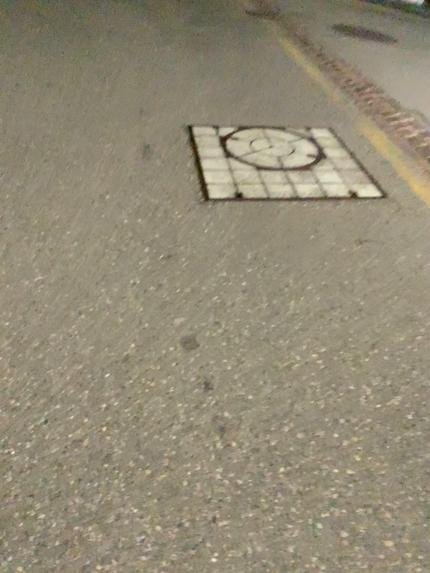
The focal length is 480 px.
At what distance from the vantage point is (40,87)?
415 centimetres

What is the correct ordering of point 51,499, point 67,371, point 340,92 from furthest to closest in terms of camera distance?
point 340,92, point 67,371, point 51,499

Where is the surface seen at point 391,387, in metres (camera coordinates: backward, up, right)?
(-1.77, -0.40, 0.66)

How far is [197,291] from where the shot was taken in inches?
83.3

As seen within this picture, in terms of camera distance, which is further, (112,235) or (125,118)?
(125,118)

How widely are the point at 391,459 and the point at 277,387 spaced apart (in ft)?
1.43

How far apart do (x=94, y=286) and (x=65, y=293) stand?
12 cm

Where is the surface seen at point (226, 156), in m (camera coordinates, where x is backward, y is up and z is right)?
(-3.19, 0.83, 0.08)

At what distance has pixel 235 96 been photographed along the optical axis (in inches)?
170

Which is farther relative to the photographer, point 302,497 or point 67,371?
point 67,371

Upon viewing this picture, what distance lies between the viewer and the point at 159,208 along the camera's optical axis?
264 cm

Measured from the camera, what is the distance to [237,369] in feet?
5.84

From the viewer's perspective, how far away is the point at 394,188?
120 inches

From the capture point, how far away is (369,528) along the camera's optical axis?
53.5 inches

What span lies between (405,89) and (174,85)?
2.24 meters

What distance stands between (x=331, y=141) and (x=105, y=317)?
7.97 ft

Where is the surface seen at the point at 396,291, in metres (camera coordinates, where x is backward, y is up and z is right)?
(-2.23, -0.05, 0.85)

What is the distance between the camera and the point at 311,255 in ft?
7.89

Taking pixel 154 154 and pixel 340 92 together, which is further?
pixel 340 92

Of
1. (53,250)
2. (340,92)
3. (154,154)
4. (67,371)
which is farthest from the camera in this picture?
(340,92)

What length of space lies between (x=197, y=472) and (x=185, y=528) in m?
0.17

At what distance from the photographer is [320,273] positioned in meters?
2.29

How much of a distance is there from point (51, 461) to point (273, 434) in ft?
2.29
